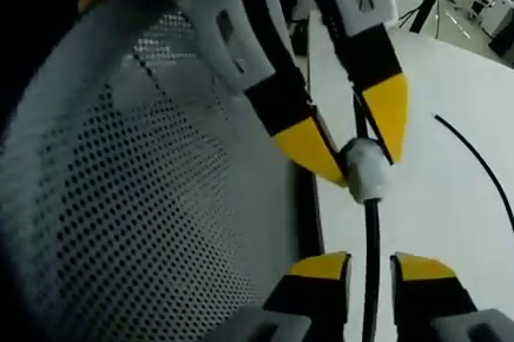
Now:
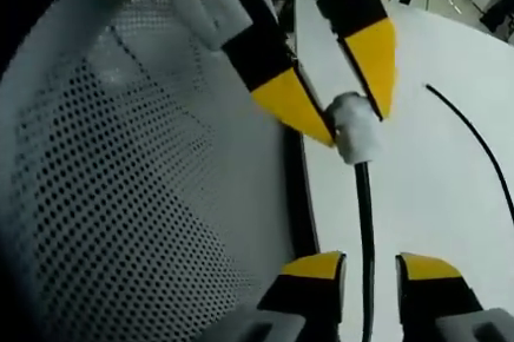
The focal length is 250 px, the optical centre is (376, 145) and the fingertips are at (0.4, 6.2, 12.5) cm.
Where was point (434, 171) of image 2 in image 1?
[441, 199]
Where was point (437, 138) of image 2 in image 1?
[445, 167]
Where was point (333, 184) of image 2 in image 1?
[341, 208]
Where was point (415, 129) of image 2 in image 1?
[423, 158]
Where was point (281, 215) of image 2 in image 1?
[290, 234]
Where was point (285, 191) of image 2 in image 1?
[296, 210]
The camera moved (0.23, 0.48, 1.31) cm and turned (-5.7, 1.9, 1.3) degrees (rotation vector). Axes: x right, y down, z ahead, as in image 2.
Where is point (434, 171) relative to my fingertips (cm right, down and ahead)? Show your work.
Match in image 1: (441, 199)
Lens distortion: small
With the camera's turn undone = (441, 199) rotated by (5.7, -1.9, -1.3) degrees = (432, 172)
Disparity in x = 432 - 434 = -2 px, too small to triangulate
Estimated depth ≈ 32.7 cm
Right of the camera ≈ 7.8 cm
Down from the camera ≈ 3.5 cm
From the fingertips = (right, down, depth) - fingertips = (7.8, 3.5, 32.7) - (0.4, 6.2, 12.5) = (7.4, -2.7, 20.2) cm
Between the fingers? no
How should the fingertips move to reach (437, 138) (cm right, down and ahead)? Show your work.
Match in image 1: (445, 167)
Lens distortion: small
With the camera's turn undone = (445, 167) rotated by (5.7, -1.9, -1.3) degrees = (436, 141)
Disparity in y = 141 - 138 = 3 px, too small to triangulate
Estimated depth ≈ 36.1 cm
Right of the camera ≈ 9.1 cm
Down from the camera ≈ -1.1 cm
From the fingertips = (right, down, depth) - fingertips = (9.1, -1.1, 36.1) - (0.4, 6.2, 12.5) = (8.7, -7.3, 23.6) cm
Between the fingers? no
